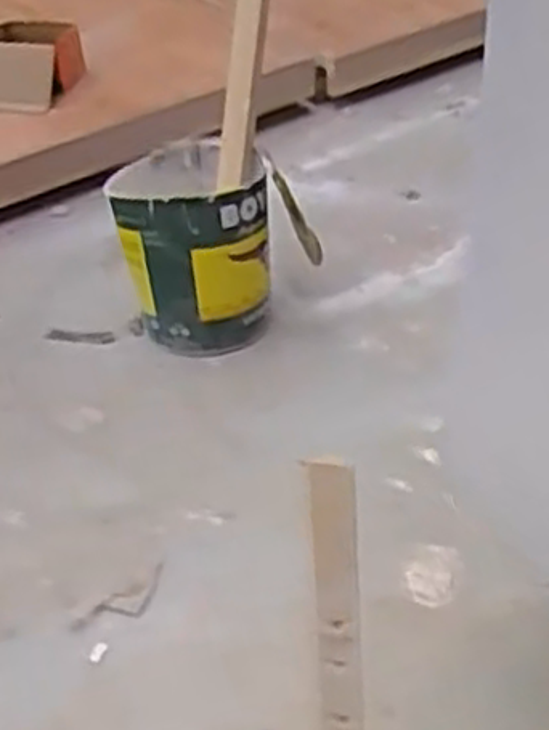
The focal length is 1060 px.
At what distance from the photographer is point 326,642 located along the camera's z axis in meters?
0.610

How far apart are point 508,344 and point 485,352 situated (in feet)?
0.082

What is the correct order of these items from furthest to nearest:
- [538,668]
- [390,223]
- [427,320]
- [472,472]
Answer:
[390,223] → [427,320] → [472,472] → [538,668]

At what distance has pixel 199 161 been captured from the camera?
1359 millimetres

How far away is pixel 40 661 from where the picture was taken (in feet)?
3.156

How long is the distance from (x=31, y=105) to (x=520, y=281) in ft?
3.265

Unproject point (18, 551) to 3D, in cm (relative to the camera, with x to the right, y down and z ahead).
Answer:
(-27.1, 19.8, 110.2)

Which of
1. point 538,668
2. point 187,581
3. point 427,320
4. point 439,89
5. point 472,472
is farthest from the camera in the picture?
point 439,89

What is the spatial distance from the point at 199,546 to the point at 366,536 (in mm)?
173

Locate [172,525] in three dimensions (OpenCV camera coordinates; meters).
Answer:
(-0.107, 0.170, 1.099)

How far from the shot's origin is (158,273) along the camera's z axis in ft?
4.315

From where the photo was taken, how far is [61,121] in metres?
1.760

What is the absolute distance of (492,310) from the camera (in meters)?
1.120

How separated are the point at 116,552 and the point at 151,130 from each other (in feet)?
2.738

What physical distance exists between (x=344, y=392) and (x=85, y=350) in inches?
14.11

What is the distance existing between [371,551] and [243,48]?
0.598 m

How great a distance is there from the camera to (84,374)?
1.338 metres

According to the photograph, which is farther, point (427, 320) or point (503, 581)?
point (427, 320)

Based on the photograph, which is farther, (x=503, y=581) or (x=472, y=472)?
(x=472, y=472)

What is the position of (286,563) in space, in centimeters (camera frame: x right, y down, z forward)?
(1.2, 20.0, 104.1)

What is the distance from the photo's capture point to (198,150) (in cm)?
135.8

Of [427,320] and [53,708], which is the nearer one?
[53,708]

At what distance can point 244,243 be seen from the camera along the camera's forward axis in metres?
1.295
